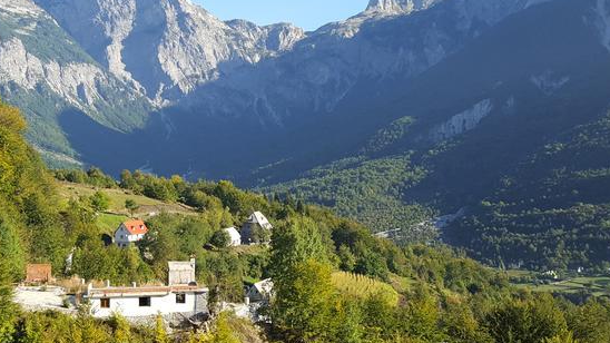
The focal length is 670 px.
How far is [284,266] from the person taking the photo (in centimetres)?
7214

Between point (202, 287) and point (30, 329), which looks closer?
point (30, 329)

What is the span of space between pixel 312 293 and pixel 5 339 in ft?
95.0

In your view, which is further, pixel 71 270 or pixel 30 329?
pixel 71 270

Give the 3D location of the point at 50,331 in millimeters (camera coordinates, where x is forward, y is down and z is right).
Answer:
(38674, 9358, -14906)

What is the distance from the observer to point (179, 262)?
3036 inches

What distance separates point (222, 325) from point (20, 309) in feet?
50.1

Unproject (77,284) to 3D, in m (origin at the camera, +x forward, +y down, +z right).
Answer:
(54.26, 9.28, -18.70)

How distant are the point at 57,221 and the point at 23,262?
71.7 feet

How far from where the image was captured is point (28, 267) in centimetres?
5353

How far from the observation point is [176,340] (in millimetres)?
49963

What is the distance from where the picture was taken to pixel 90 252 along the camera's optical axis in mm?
66478

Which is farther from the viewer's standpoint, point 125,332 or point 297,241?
point 297,241

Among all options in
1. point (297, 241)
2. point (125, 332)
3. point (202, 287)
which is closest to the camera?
point (125, 332)

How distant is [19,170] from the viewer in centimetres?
7516

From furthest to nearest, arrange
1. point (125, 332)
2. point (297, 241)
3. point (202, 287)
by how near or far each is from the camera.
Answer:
1. point (297, 241)
2. point (202, 287)
3. point (125, 332)

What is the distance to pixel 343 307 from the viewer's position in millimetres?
63337

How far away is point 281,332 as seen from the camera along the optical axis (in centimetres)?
6044

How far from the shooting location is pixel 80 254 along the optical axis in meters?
65.3

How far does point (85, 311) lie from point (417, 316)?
107 ft

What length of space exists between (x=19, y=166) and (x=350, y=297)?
4056 centimetres

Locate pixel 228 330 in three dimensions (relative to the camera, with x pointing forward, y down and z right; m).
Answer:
(50.76, 11.92, -5.80)

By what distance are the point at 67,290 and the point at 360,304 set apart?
31.0 m
